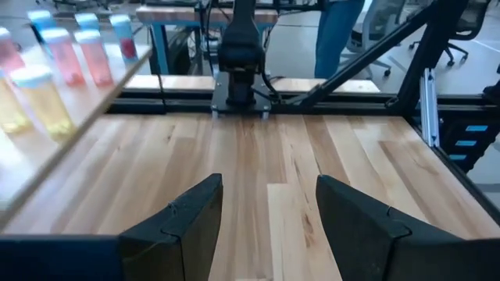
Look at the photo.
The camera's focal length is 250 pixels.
Give the two-axis move, ignoring depth, that centers the gripper on the white cap located at x=28, y=76. Answer in cm.
18.9 to the left; 3.6 up
What lateral correction lines the TCP up with the pink bottle located at x=87, y=37? Answer in cm.
20.4 to the left
The pink bottle located at x=87, y=37: how far in front of the fingers, along the direction the hand points? Answer in cm. Number only.
22.2
how far is the white cap located at x=28, y=76 in front of gripper along the direction its pointing
Answer in cm. Number only.
10.9
